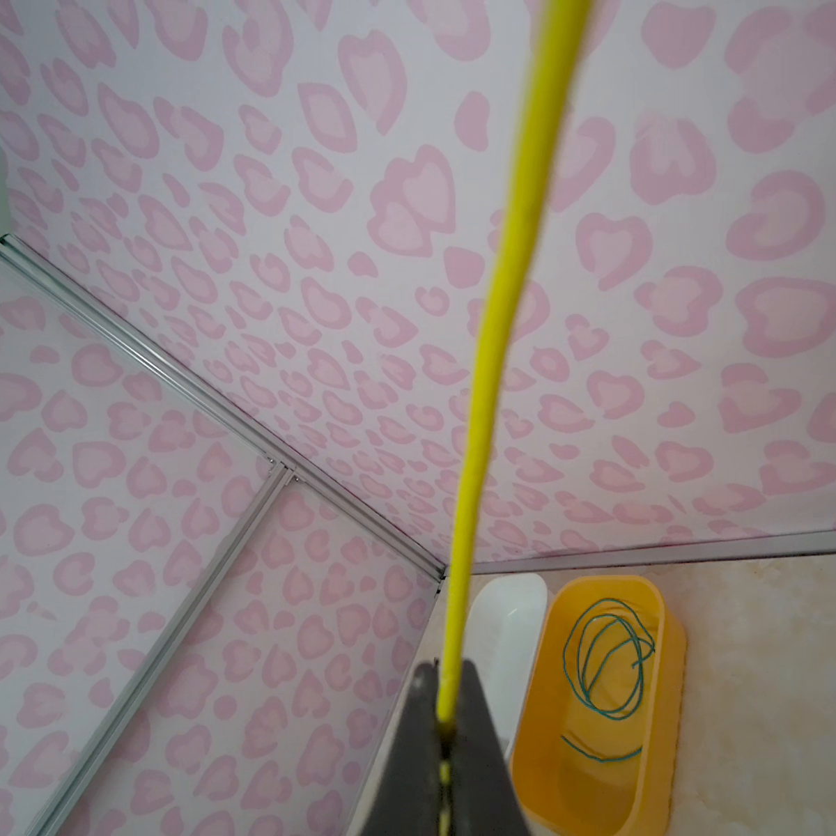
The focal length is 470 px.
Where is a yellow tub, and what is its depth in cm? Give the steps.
Position in the image: (582, 796)
Edge pixels: (527, 698), (679, 714)
Span in the image = √((679 − 527)² + (714 − 698)²) = 153 px
Actual span ≈ 16.7 cm
Depth = focal length × actual span / span in the image = 470 × 16.7 / 153 = 51.3 cm
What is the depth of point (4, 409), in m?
0.72
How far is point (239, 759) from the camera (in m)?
0.77
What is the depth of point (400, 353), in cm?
58.7
